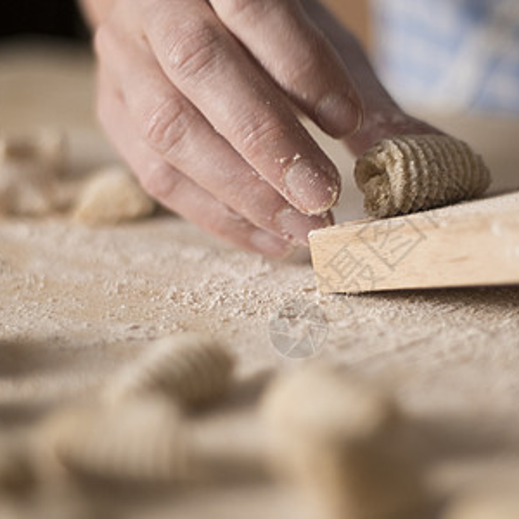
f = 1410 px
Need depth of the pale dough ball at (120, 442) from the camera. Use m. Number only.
0.295

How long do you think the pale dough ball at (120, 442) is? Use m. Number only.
0.033

